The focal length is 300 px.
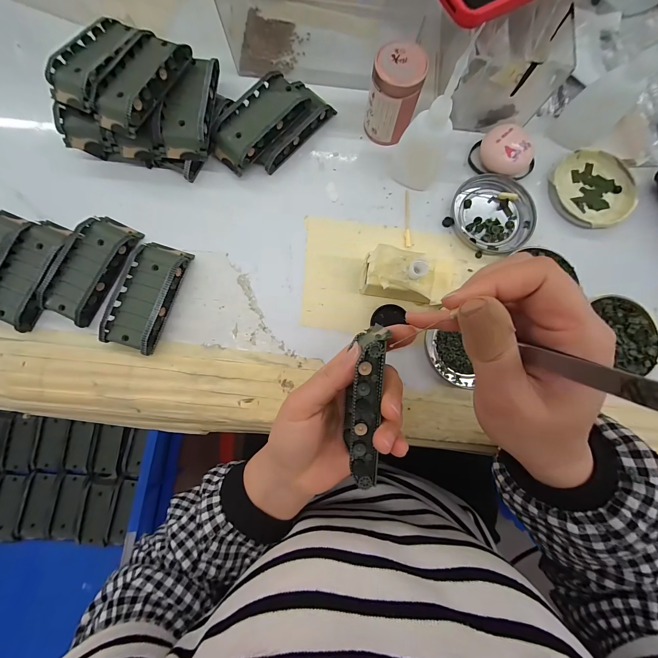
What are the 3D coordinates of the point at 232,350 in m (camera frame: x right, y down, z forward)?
(-0.088, 0.019, 0.268)

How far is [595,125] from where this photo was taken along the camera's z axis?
0.283 metres

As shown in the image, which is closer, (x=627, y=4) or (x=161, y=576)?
(x=161, y=576)

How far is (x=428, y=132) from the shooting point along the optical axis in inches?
9.32

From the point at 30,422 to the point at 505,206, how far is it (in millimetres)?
718

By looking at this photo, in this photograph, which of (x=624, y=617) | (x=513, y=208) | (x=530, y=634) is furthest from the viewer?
(x=513, y=208)

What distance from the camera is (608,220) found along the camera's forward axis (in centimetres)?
28.8

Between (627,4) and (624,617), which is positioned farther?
(627,4)

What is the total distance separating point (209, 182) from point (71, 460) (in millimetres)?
483

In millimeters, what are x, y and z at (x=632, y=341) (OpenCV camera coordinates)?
(278, 11, 272)

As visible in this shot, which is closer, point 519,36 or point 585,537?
point 585,537

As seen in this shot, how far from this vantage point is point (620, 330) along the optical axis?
277 mm

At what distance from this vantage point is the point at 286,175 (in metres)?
0.295

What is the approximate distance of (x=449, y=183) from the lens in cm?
29.9

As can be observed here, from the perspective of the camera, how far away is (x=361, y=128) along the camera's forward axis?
0.304 m

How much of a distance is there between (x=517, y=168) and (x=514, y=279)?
0.740ft

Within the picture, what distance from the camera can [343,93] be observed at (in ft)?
1.017

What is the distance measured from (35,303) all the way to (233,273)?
6.74 inches

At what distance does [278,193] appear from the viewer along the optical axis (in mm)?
292

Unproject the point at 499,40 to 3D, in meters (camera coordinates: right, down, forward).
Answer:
(0.145, -0.245, 0.253)

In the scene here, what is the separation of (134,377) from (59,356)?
70 millimetres

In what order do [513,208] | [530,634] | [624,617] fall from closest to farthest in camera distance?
[530,634]
[624,617]
[513,208]

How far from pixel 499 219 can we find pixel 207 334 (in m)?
0.304
